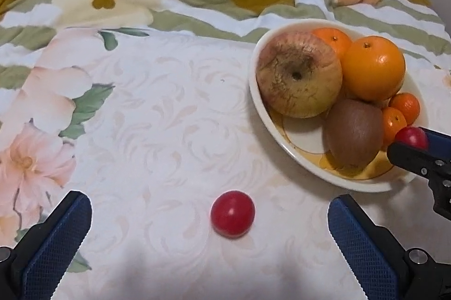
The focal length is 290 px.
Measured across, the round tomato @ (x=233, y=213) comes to 3.0 centimeters.
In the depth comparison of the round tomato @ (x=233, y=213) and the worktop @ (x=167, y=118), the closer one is the round tomato.
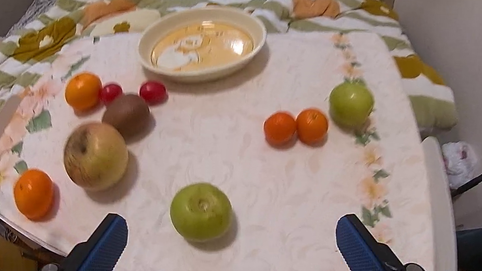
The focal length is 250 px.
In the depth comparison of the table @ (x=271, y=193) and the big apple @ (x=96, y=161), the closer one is the big apple.
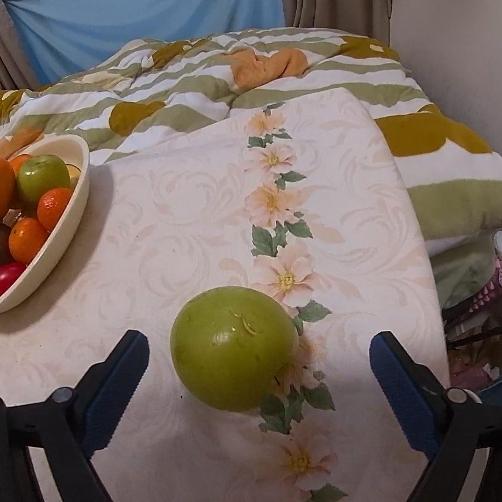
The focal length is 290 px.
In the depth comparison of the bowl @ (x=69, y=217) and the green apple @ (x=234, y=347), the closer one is the green apple.
